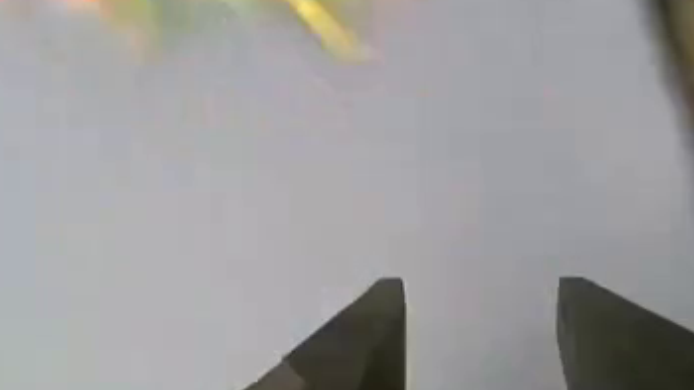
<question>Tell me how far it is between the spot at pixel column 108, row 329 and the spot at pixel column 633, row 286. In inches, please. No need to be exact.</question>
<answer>10 in</answer>
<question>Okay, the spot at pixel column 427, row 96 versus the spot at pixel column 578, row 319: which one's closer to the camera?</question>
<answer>the spot at pixel column 578, row 319</answer>
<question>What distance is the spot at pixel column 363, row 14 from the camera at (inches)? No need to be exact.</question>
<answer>14 in</answer>
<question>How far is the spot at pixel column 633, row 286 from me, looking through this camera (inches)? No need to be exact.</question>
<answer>12 in</answer>
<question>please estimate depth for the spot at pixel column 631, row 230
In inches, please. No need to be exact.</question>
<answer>12 in</answer>
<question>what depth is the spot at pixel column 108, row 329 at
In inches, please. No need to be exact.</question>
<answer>12 in</answer>
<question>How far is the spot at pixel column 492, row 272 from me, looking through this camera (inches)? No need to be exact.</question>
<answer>12 in</answer>
